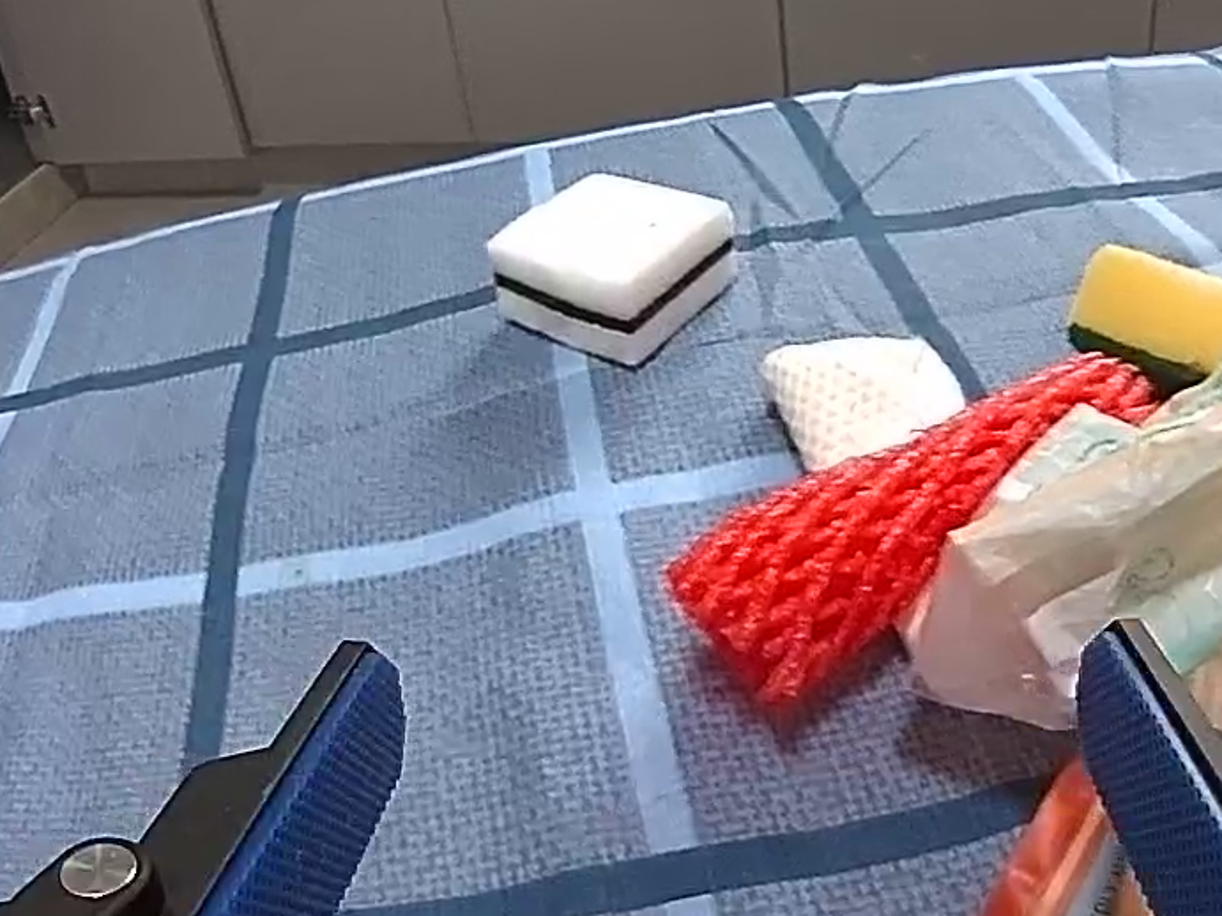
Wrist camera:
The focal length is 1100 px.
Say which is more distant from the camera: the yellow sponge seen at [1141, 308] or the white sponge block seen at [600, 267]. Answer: the white sponge block
